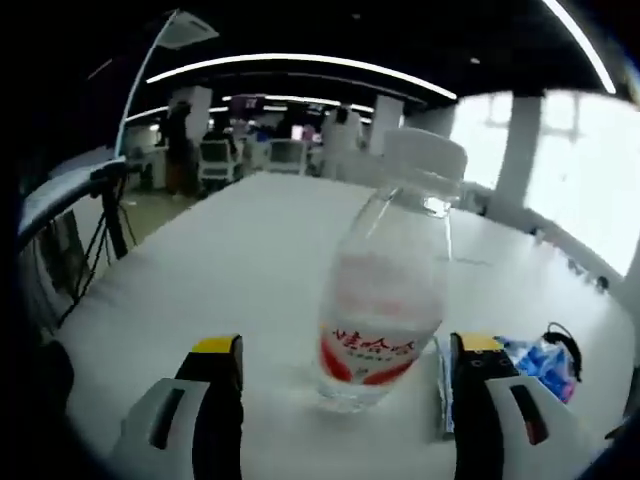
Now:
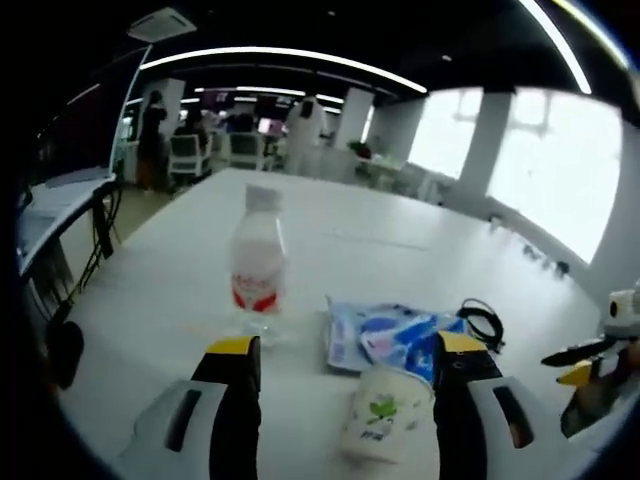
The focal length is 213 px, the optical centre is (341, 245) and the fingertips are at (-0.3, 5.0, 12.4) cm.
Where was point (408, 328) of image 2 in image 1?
[518, 361]
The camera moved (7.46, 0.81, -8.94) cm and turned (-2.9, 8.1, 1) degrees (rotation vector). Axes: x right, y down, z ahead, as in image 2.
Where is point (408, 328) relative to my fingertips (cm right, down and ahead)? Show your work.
In image 1: (518, 361)
Lens distortion: too large to triangulate
Depth ≈ 25.8 cm
Right of the camera ≈ 9.0 cm
Down from the camera ≈ 11.0 cm
From the fingertips = (right, down, depth) - fingertips = (9.0, 11.0, 25.8) - (-0.3, 5.0, 12.4) = (9.3, 6.0, 13.4) cm
Would the fingertips close on that exact spot? no
